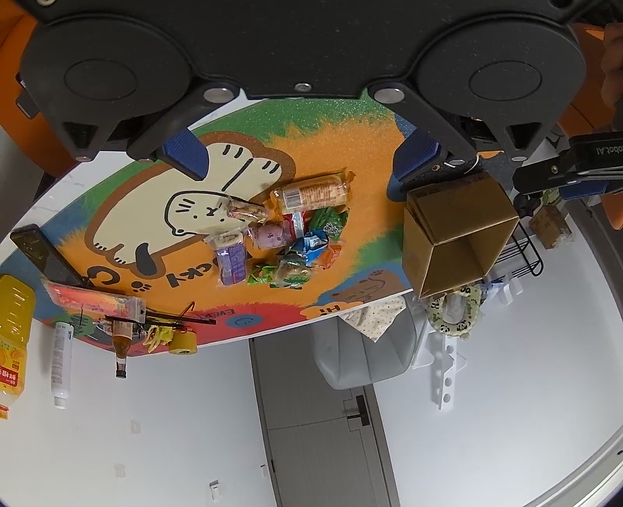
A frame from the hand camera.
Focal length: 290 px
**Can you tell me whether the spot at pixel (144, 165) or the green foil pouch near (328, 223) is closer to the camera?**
The spot at pixel (144, 165)

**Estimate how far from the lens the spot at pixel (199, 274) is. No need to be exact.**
50 centimetres

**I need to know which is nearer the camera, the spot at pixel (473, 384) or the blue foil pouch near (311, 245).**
The blue foil pouch near (311, 245)

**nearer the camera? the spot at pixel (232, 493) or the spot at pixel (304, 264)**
The spot at pixel (304, 264)

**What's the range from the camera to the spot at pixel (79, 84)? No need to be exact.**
4 centimetres

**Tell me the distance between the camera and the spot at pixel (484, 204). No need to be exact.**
37 centimetres

